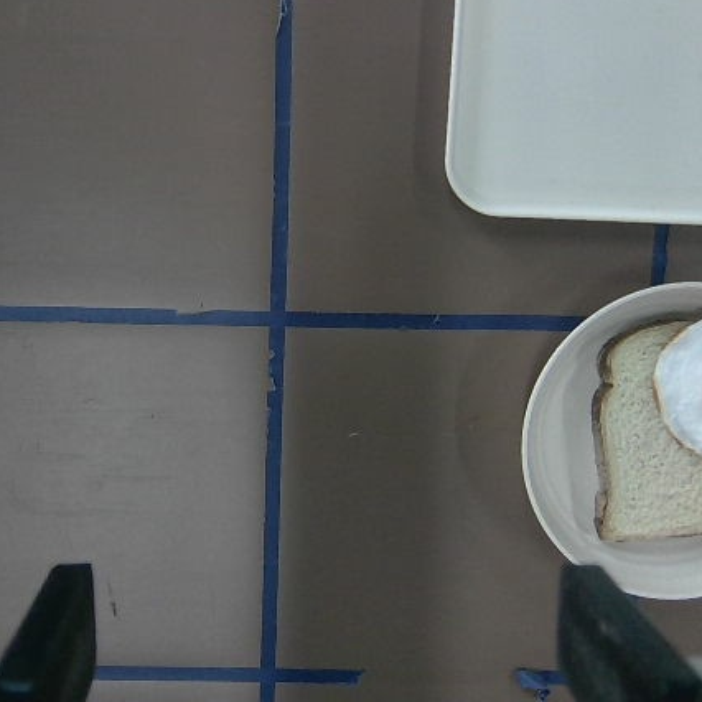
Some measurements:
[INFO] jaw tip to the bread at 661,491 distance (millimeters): 397
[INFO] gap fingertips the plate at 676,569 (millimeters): 425
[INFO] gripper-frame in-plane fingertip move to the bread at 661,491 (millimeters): 234 to the right and 91 down
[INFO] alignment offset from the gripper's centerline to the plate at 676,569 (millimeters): 249 to the right and 144 down
